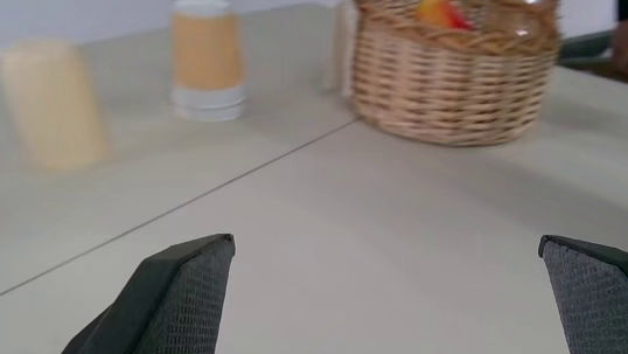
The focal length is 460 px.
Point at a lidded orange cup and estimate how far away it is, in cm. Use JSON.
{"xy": [207, 59], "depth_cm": 41.5}
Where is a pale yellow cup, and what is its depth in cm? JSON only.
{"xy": [49, 103], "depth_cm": 33.8}
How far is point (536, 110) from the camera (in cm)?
45.4
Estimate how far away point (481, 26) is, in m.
0.52
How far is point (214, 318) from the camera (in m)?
0.09
